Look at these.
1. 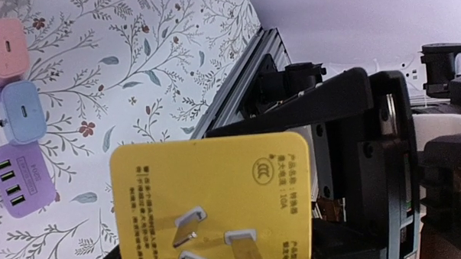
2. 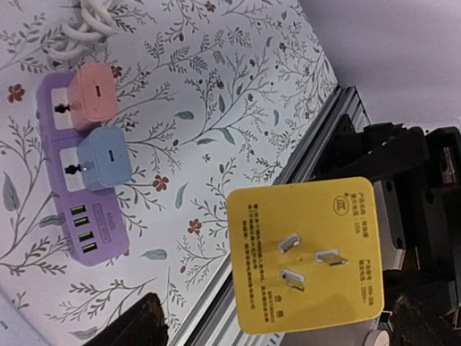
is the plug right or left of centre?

Left

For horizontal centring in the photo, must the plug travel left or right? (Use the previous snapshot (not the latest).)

Right

